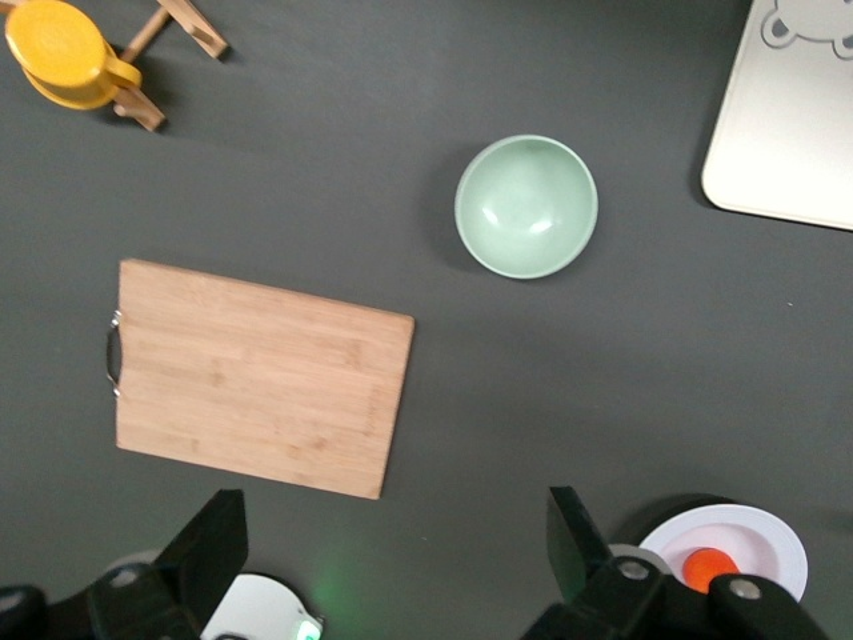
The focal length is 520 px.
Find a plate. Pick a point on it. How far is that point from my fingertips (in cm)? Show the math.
Where the fingertips would meet: pixel (398, 521), depth: about 16.4 cm
Plate: pixel (760, 540), depth: about 62.9 cm
Ahead = object depth - fingertip depth = 62.9 - 16.4 = 46.5 cm
Right of the fingertips: about 41.6 cm
Down from the fingertips: about 20.2 cm
Distance = sqrt(ahead^2 + right^2 + down^2) = sqrt(46.5^2 + 41.6^2 + 20.2^2) = 65.6 cm
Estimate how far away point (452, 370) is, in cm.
60.3
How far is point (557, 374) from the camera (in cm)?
60.0
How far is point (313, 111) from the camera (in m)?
0.530
